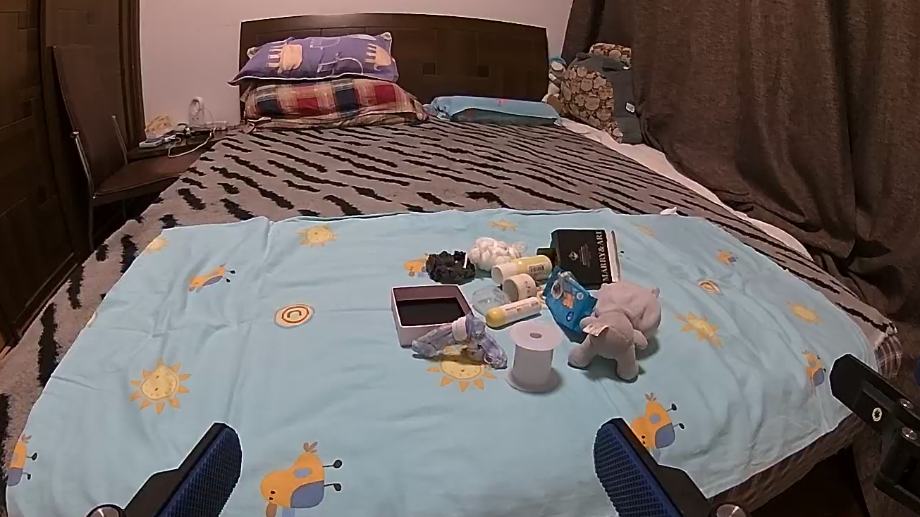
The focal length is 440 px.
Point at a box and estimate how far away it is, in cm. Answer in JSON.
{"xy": [421, 308], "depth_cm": 45.2}
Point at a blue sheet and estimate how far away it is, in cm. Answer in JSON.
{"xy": [386, 464], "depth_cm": 29.9}
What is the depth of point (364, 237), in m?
0.63
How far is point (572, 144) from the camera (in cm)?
143.0
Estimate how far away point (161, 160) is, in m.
1.41
